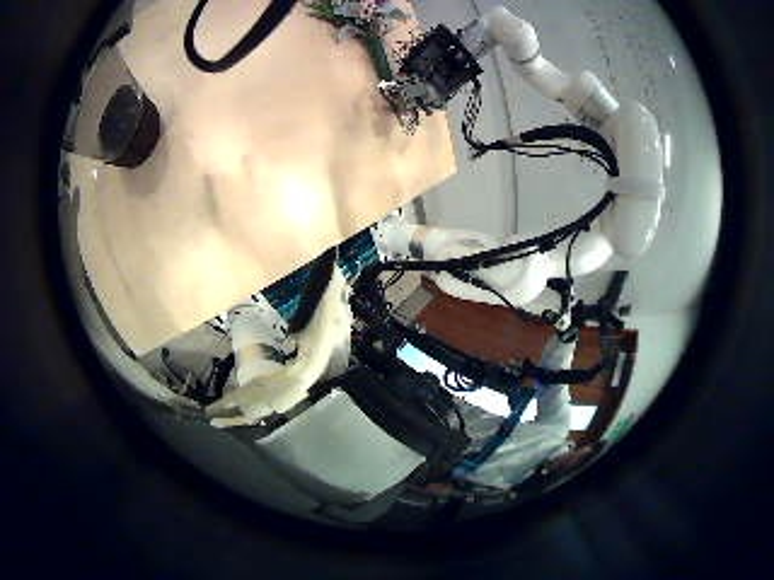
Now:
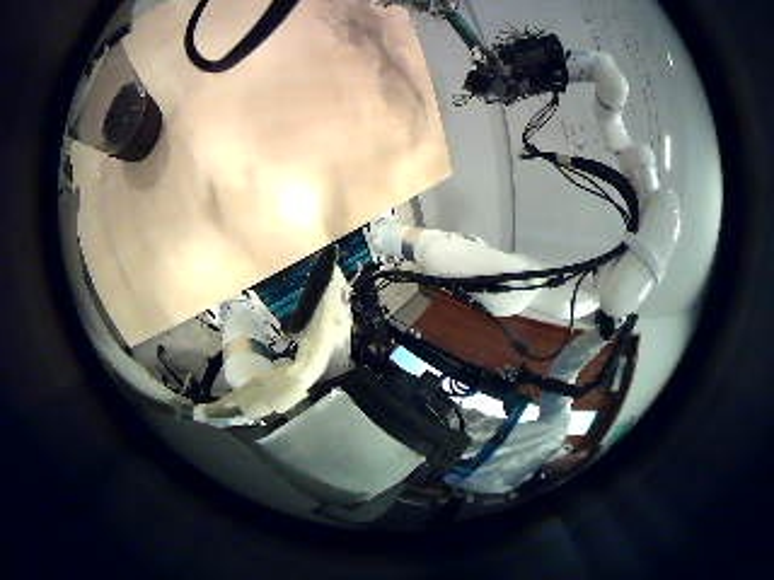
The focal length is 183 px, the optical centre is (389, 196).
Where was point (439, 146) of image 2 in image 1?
[442, 143]
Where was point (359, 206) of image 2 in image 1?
[362, 205]
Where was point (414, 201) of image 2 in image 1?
[417, 202]
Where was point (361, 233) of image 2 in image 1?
[368, 233]
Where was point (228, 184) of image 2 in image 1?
[230, 187]
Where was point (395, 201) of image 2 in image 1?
[399, 199]
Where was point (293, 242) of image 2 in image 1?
[298, 244]
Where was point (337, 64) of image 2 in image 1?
[338, 61]
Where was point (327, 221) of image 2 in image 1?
[332, 221]
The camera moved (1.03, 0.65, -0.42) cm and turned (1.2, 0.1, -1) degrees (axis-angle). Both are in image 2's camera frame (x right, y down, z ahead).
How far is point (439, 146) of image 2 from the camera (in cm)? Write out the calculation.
Match in image 1: (442, 143)
Lens distortion: small
Corrected for the turn = (442, 143) rotated by (-1.2, -0.1, 1) degrees = (442, 148)
Parallax in x = 442 - 439 = 3 px, too small to triangulate
Depth ≈ 68.6 cm
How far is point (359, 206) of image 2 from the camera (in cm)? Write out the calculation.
Match in image 1: (362, 205)
Lens distortion: small
Corrected for the turn = (362, 205) rotated by (-1.2, -0.1, 1) degrees = (361, 208)
Parallax in x = 361 - 359 = 2 px, too small to triangulate
Depth ≈ 46.0 cm
